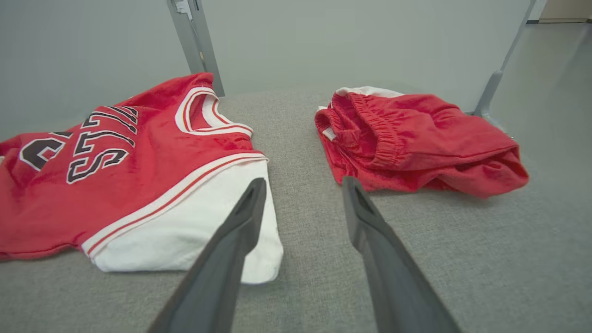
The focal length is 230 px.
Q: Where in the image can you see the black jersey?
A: I can't tell, because I don't see any black jersey.
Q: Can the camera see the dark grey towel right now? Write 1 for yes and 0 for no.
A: 0
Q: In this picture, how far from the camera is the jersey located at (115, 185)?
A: The depth is 0.215 meters.
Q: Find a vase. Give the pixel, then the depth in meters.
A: The camera can't see the vase from here.
